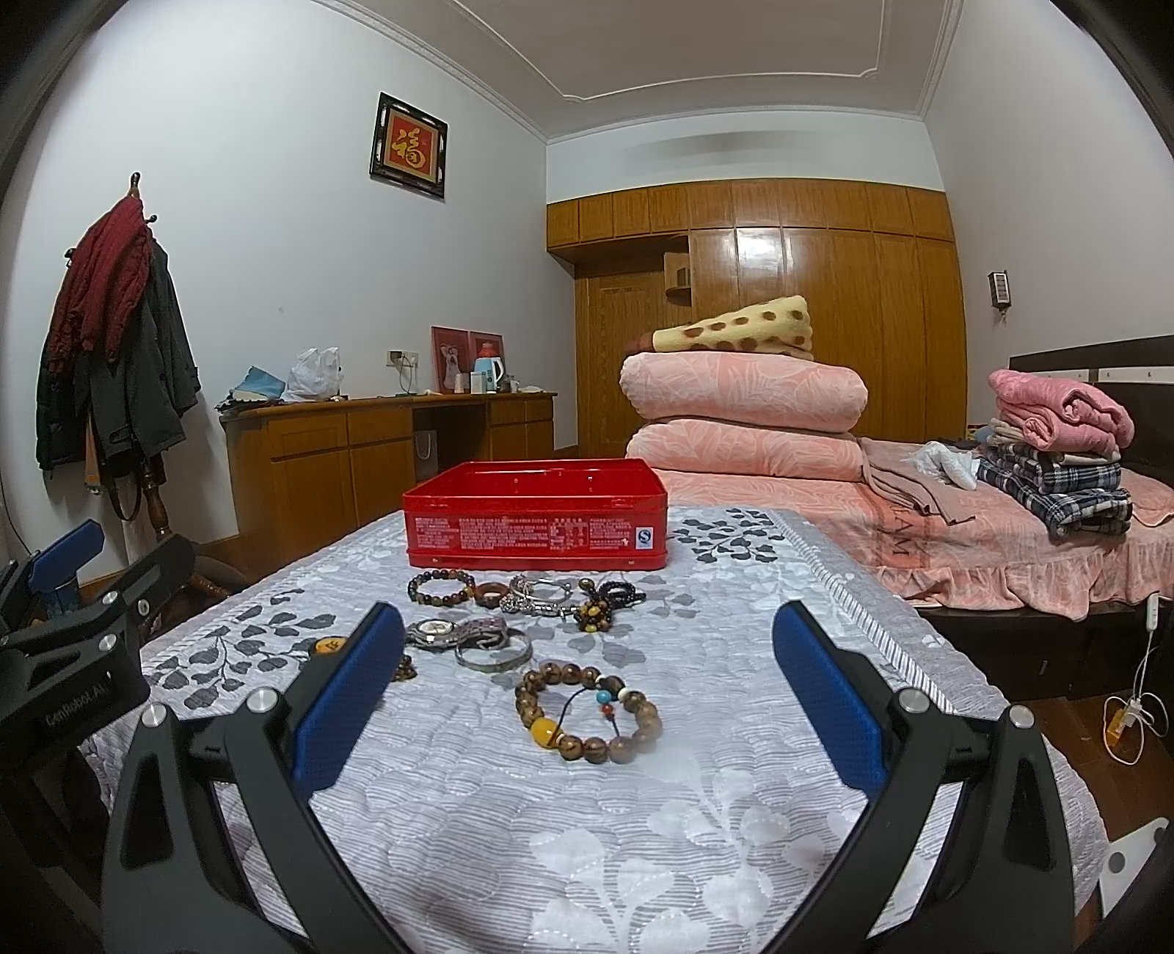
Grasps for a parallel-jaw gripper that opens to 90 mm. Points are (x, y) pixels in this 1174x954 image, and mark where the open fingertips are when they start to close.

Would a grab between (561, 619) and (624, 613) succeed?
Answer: Yes

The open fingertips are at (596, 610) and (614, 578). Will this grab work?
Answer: No

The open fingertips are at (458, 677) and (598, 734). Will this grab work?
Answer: No

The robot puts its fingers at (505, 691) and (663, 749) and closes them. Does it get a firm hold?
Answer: Yes

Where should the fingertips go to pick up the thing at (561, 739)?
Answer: [[500, 721], [671, 709]]

